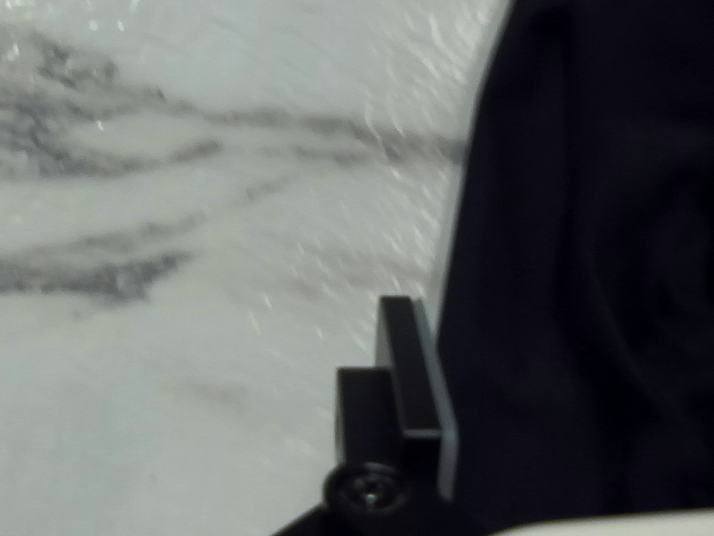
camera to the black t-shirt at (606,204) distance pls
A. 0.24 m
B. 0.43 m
A.

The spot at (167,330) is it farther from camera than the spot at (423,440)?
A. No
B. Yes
B.

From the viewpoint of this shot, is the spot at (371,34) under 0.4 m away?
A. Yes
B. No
A.

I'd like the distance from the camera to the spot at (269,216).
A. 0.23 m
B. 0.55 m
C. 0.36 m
A.

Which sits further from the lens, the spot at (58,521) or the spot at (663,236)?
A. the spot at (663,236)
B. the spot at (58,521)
A.

